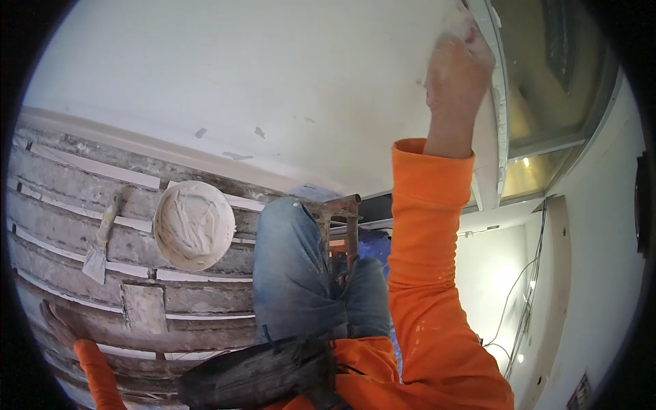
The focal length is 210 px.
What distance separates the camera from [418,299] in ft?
0.76

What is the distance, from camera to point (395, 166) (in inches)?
8.70

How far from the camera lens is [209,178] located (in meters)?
0.43

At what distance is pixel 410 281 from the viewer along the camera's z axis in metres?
0.25

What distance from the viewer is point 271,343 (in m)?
0.34

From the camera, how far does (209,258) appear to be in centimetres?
38.4

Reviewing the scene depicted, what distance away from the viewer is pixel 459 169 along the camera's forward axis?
175 millimetres

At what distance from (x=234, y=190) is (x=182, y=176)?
138 millimetres

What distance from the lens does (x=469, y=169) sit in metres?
0.17

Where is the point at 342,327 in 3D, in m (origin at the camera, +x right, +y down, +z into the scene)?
(0.027, 0.276, 0.416)

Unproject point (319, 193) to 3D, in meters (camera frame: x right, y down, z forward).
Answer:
(-0.046, -0.047, 0.919)

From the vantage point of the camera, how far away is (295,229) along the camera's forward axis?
1.376 feet

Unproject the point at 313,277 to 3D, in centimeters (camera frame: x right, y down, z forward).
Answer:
(-3.3, 14.9, 41.6)
